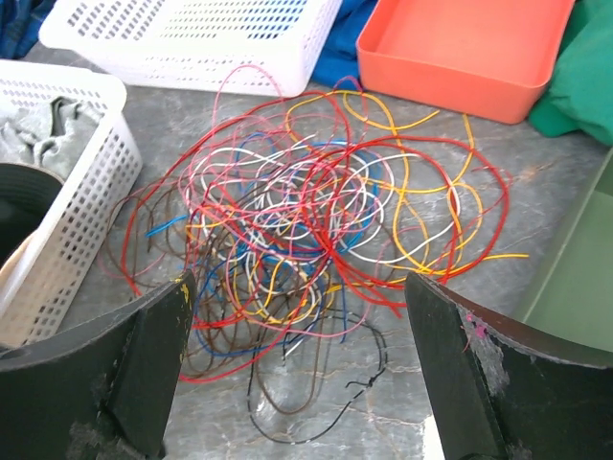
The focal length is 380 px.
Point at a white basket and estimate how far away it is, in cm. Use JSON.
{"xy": [167, 43], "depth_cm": 36.0}
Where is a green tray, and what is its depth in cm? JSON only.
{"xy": [567, 302], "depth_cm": 30.5}
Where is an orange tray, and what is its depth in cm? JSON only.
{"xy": [477, 57], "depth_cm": 41.4}
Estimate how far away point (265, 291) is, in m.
0.352
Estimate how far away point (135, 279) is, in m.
0.394
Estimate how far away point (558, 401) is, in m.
0.061
